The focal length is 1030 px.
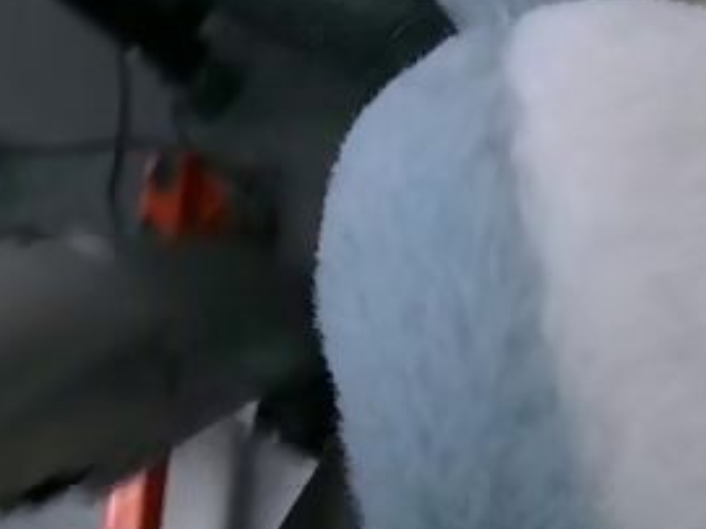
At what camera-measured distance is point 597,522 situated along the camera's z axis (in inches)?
2.19

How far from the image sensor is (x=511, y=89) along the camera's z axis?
62mm

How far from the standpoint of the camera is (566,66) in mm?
62

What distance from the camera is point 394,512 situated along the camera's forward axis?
63mm

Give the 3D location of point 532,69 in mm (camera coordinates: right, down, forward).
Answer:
(11, -12, 62)

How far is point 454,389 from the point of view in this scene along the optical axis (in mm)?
61

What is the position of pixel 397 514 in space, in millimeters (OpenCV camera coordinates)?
(3, 15, 63)

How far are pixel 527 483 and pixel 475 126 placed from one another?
0.021 meters

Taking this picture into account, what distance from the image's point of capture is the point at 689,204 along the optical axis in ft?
0.194

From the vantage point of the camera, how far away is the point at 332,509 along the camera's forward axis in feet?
0.260

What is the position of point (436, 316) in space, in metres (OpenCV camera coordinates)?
(0.005, 0.003, 0.062)

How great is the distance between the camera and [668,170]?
59 mm

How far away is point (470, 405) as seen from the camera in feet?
0.197
